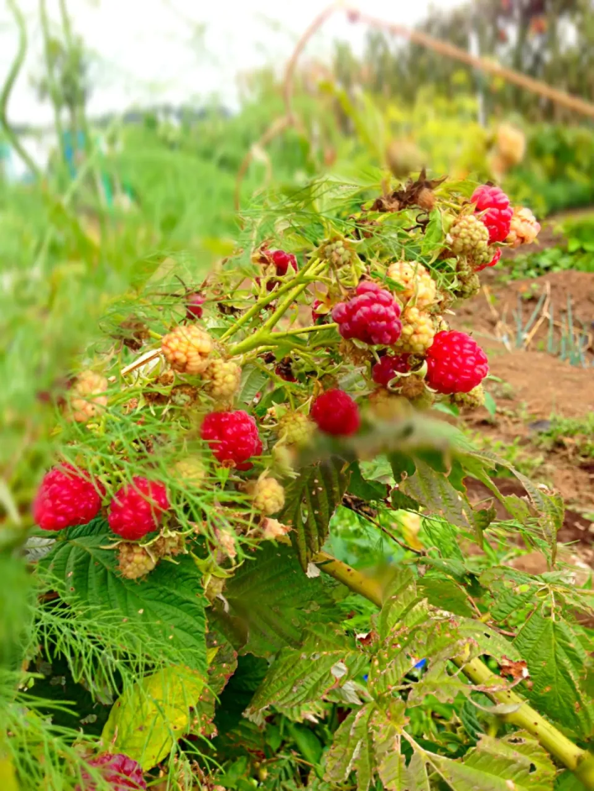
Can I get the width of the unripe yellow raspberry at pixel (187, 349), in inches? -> around 0.6 in
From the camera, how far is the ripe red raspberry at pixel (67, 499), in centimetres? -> around 33.8 cm
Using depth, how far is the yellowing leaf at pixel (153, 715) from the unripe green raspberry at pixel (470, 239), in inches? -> around 7.9 in
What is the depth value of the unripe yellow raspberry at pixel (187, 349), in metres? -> around 0.330 m
